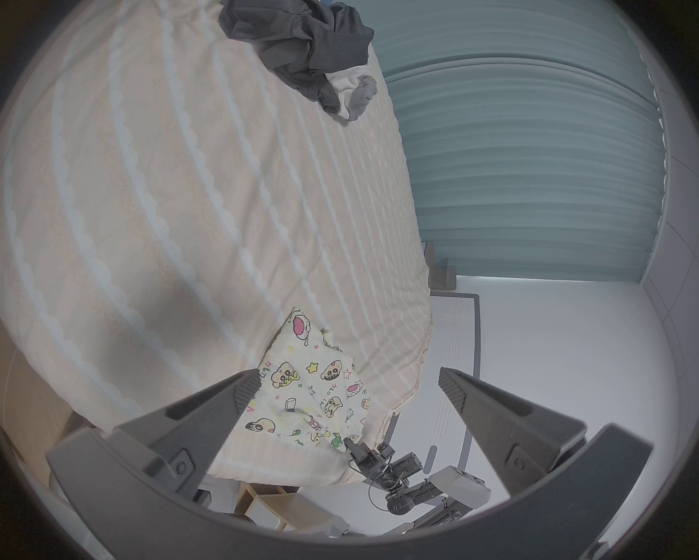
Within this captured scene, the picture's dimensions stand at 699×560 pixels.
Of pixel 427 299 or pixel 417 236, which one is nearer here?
pixel 427 299

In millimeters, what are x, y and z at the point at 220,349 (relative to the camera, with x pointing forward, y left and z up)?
(206, 166, -89)

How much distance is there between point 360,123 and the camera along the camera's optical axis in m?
0.511

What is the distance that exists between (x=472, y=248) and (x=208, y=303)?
1855 millimetres

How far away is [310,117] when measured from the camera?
0.324 meters

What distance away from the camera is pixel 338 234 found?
43.1cm

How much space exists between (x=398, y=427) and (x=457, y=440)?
1.083 ft

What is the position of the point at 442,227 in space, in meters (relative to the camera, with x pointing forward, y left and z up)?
(1.494, -0.810, 0.458)

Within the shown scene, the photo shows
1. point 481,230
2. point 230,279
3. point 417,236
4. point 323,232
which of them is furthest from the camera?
point 481,230

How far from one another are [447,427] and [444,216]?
4.903 feet

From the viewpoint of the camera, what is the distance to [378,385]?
0.646m

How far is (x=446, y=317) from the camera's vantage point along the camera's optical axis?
136.7 centimetres

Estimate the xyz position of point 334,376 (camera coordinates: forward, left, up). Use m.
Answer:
(0.362, 0.031, -0.198)

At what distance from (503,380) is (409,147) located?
1.713 meters

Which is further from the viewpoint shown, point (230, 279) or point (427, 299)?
point (427, 299)

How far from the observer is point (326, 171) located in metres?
0.379

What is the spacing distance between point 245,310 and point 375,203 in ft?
1.745

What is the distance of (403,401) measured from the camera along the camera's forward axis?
2.617ft

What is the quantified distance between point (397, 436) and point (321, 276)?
1018 millimetres

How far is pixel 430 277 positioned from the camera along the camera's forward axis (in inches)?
63.96

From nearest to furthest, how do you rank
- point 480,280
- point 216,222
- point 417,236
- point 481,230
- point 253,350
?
point 216,222
point 253,350
point 417,236
point 481,230
point 480,280

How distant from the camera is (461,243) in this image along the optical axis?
1.560m

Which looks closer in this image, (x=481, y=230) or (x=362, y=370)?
(x=362, y=370)
